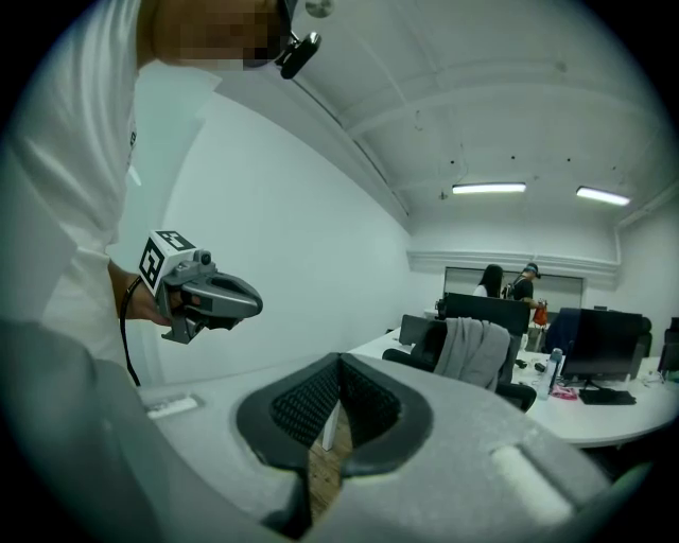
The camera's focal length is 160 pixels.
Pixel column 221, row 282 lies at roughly 22.9 cm from the camera.
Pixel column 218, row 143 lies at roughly 88.2 cm from the camera.
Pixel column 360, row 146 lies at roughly 249.3 cm from the camera.
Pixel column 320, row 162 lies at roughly 170.6 cm from the camera.
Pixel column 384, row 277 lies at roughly 305.0 cm from the camera.
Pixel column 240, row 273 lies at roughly 118.0 cm from the camera.
